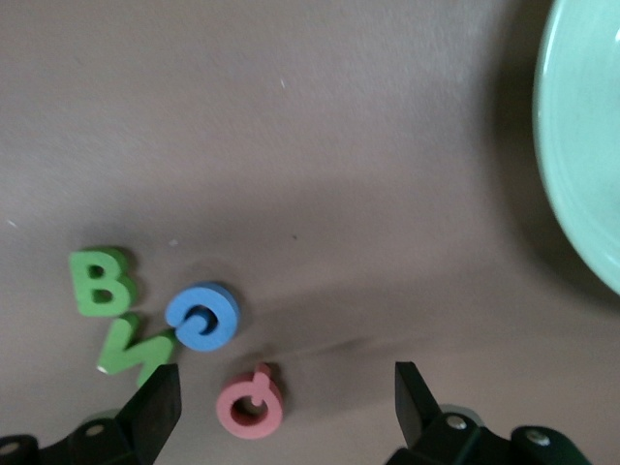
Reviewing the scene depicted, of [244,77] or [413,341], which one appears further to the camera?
[413,341]

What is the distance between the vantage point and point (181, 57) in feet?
0.502

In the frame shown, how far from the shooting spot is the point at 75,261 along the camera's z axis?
16.6 centimetres

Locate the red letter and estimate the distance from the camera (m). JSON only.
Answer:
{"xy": [250, 405], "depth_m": 0.191}

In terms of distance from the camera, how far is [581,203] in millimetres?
151

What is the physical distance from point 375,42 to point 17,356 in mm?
225

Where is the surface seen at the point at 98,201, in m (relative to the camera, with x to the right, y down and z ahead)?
(-0.096, -0.014, 0.167)

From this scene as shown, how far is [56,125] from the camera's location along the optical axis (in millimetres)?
160

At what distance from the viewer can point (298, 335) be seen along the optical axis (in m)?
0.181

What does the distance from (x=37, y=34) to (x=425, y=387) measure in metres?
0.203

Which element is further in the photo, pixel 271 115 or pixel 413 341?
pixel 413 341

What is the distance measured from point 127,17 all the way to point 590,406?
27.9 centimetres

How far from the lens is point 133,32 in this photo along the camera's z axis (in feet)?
0.495

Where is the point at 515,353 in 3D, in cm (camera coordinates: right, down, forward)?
(9.9, 5.8, 18.1)

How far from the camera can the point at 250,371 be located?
0.610ft

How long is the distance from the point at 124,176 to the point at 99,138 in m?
0.019

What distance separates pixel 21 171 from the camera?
0.540 feet

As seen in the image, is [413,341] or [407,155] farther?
[413,341]
